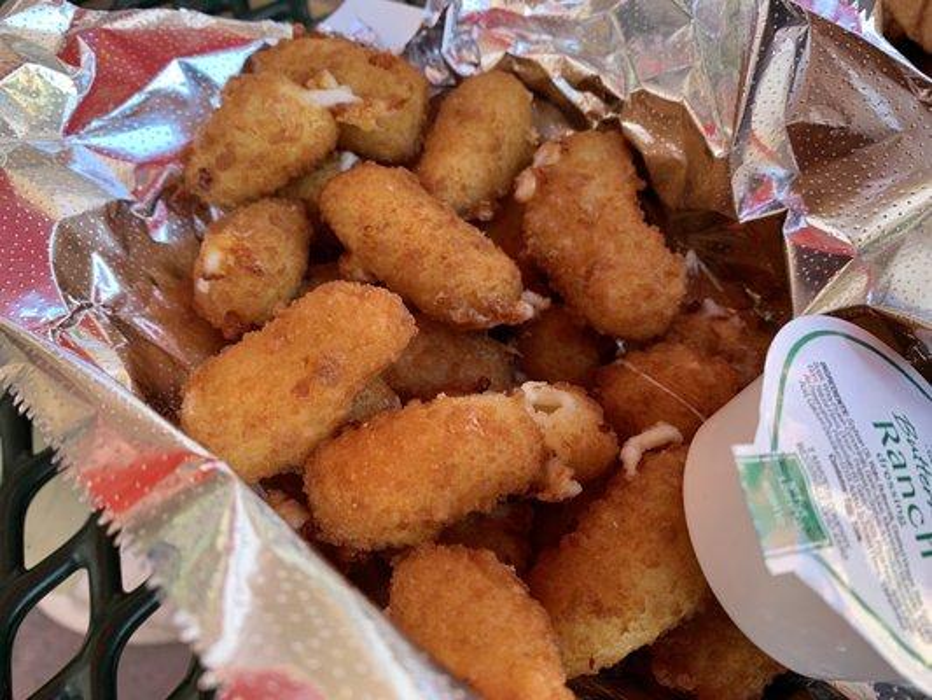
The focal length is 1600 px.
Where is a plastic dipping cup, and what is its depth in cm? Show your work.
Position in the image: (747, 573)
Opposite edges: (695, 440), (827, 678)
Apparent size = sqrt((827 - 695)^2 + (678 - 440)^2) = 272 px
True size: about 4.6 cm
Depth = focal length * true size / apparent size = 1600 * 4.6 / 272 = 27.1 cm
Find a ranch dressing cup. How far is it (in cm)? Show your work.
Position in the image: (820, 506)
Opposite edges: (803, 317), (838, 678)
Apparent size = sqrt((838 - 803)^2 + (678 - 317)^2) = 363 px
True size: about 6.1 cm
Depth = focal length * true size / apparent size = 1600 * 6.1 / 363 = 26.9 cm
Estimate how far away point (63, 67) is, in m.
0.334
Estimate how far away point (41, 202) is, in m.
0.314
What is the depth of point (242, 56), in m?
0.353
